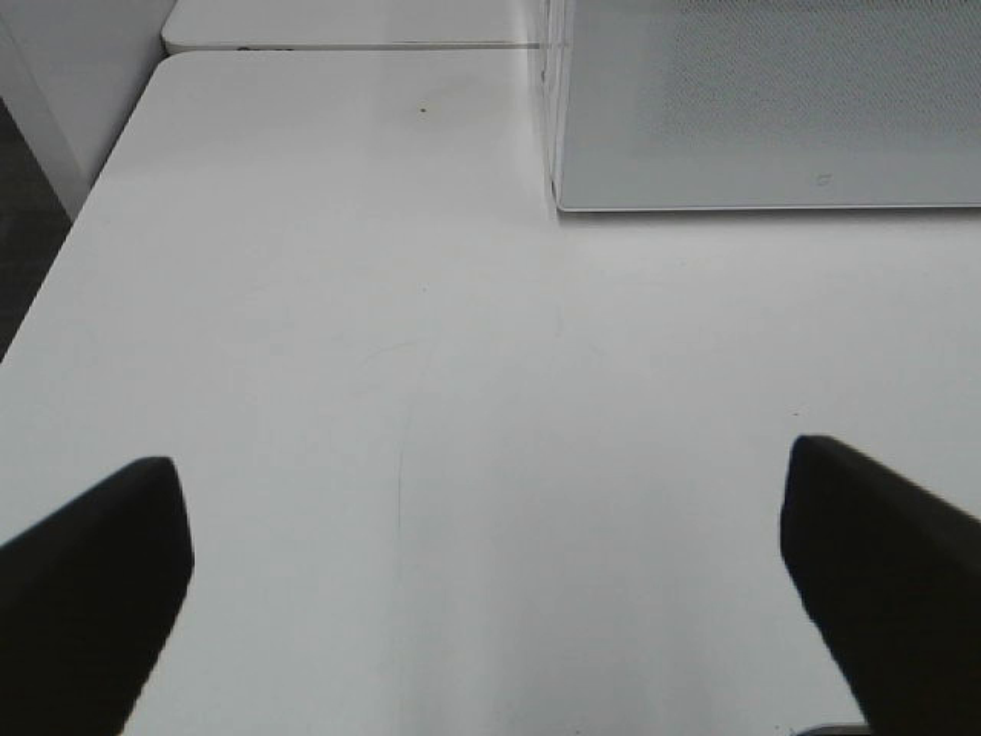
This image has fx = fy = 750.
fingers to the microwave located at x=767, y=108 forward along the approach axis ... 38.4 centimetres
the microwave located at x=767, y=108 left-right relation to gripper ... right
